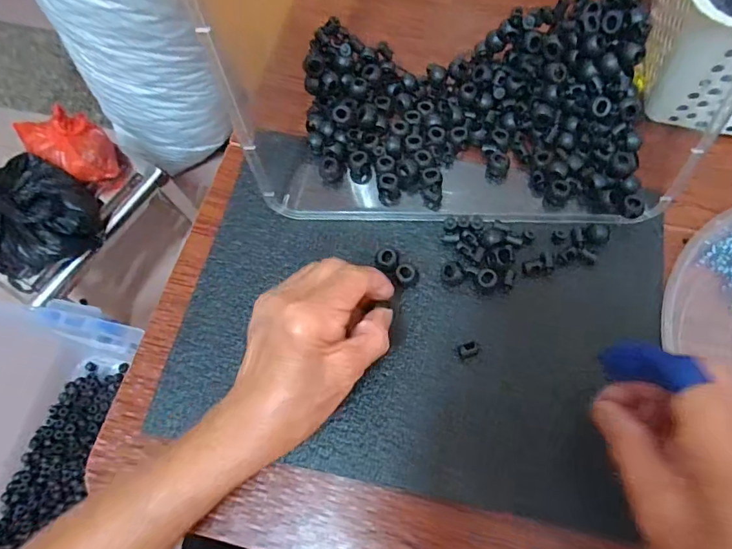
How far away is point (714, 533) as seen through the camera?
182 mm

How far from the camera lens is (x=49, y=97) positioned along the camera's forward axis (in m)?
1.197

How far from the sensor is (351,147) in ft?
1.215

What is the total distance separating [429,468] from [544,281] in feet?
0.505

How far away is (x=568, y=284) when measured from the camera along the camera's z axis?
0.326 metres

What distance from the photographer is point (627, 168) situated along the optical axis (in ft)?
1.050

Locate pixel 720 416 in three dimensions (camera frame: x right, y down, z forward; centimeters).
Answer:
(15.4, 6.2, 18.6)

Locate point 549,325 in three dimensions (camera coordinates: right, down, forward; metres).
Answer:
(0.133, 0.037, 0.321)

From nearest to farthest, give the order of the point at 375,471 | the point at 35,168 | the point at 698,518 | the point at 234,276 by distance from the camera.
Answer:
the point at 698,518, the point at 375,471, the point at 234,276, the point at 35,168

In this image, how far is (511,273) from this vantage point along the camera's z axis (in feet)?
1.072

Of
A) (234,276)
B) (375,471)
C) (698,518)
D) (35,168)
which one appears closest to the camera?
(698,518)

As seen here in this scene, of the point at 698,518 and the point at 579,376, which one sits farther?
the point at 579,376

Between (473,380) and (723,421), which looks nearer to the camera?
(723,421)

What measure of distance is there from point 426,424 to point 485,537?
78mm

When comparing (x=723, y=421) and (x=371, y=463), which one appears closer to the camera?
(x=723, y=421)

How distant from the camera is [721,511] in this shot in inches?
7.10

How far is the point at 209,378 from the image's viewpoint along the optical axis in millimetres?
328

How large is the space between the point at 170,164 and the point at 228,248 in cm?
68.7

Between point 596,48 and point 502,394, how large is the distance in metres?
0.265

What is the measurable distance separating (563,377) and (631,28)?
0.257 meters

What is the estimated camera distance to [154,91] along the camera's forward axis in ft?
2.703

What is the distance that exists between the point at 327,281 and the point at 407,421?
11.7 centimetres

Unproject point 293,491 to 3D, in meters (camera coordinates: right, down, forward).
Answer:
(-0.047, 0.144, 0.311)
